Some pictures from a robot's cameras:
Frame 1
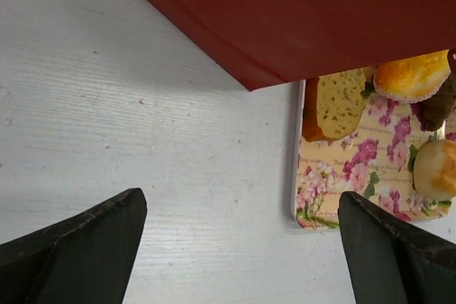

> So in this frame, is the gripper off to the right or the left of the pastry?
left
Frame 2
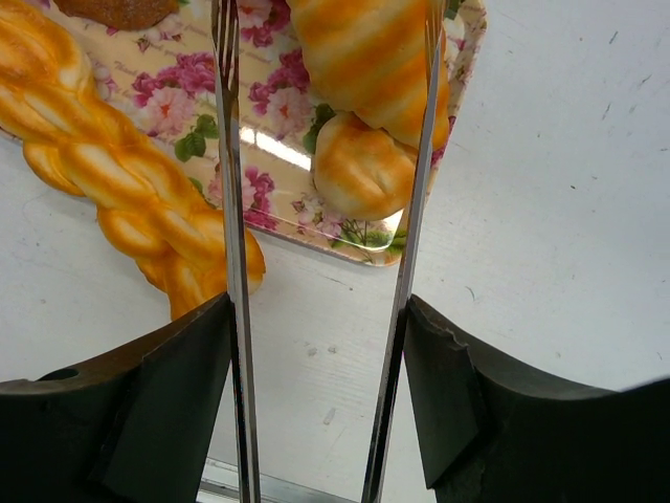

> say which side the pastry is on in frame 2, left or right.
left
